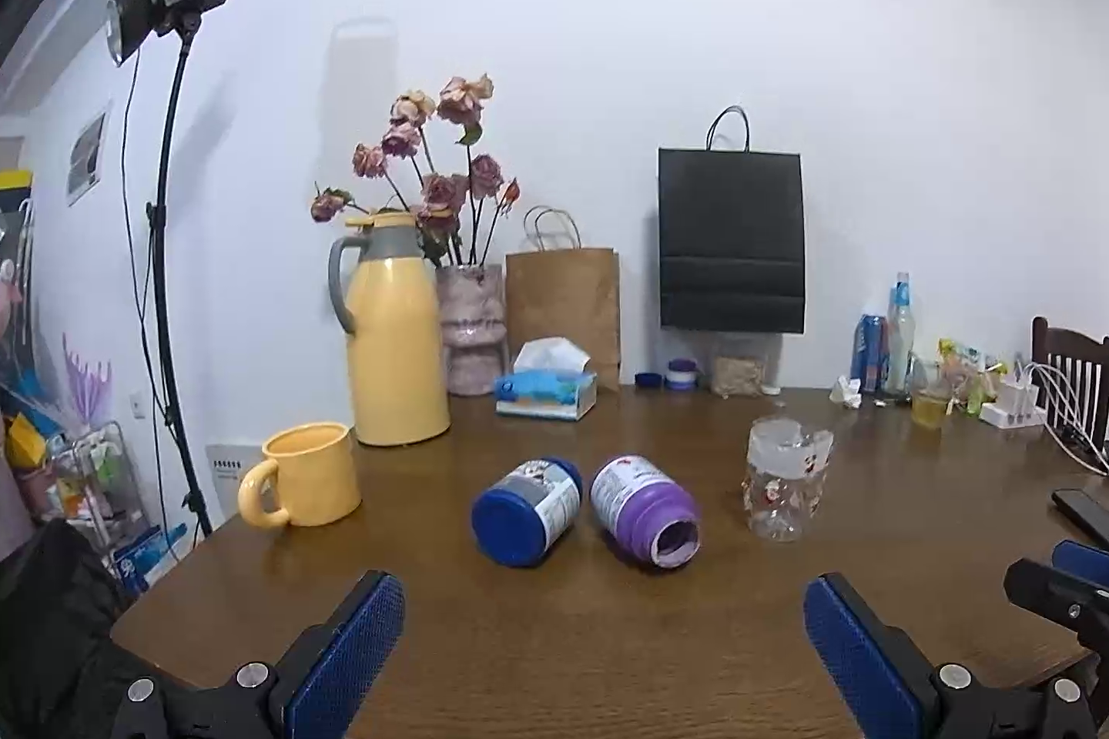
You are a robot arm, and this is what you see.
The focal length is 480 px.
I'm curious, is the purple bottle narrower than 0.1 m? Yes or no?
Yes
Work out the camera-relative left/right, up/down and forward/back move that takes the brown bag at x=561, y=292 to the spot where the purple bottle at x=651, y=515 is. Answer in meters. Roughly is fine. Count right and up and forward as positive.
[+0.11, -0.31, -0.50]
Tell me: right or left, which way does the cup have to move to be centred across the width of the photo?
right
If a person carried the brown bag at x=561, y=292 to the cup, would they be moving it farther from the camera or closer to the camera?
closer
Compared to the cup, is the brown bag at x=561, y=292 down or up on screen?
up
